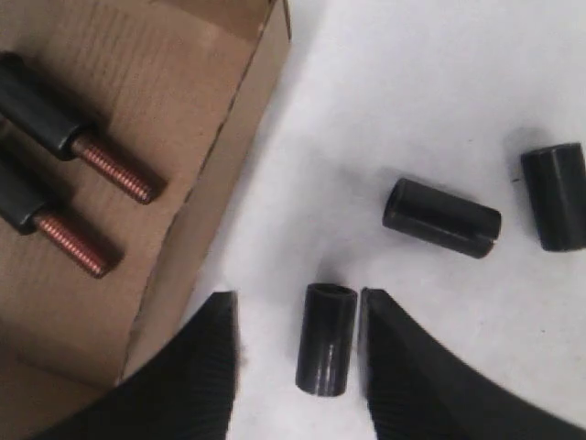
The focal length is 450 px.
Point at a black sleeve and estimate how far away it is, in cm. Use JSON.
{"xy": [327, 339], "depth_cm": 14.9}
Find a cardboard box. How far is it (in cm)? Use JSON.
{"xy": [197, 197], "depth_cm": 12.3}
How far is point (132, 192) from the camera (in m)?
0.15
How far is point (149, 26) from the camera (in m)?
0.16
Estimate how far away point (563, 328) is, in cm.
16.2
